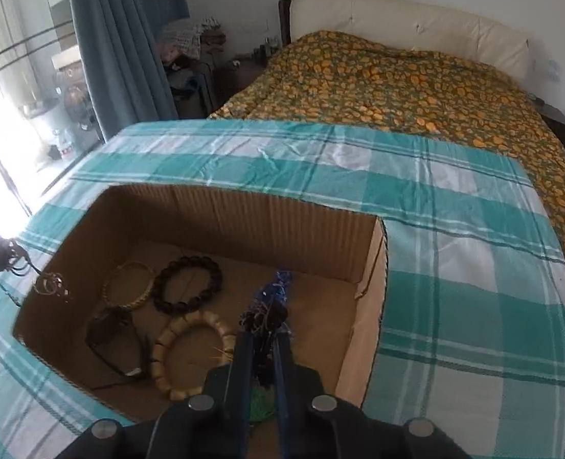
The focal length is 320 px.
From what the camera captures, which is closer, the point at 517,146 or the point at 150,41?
the point at 517,146

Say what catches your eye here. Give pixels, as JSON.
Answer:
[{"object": "pale wooden bead bracelet", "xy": [187, 324]}, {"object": "open cardboard box", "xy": [374, 313]}, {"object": "dark knotted cord", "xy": [266, 313]}]

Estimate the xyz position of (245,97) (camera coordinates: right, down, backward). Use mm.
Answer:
(-179, -671, -1490)

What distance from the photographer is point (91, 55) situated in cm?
128.9

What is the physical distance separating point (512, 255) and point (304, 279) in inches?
10.54

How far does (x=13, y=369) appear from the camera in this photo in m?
0.24

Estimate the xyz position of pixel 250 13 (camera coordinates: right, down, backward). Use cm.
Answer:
(-20.9, -165.9, -197.9)

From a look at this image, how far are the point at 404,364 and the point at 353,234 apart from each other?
123 mm

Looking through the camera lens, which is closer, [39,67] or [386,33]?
[386,33]

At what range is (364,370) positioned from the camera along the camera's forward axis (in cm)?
16.9

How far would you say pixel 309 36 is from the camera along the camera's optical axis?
1.74 metres

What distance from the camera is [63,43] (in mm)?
1839

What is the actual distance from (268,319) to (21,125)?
3223 millimetres

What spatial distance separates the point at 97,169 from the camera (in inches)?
21.55

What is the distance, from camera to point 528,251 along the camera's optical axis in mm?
319

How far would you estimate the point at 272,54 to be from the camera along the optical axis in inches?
85.32

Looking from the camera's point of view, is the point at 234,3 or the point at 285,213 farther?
the point at 234,3

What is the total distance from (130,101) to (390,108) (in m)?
1.39
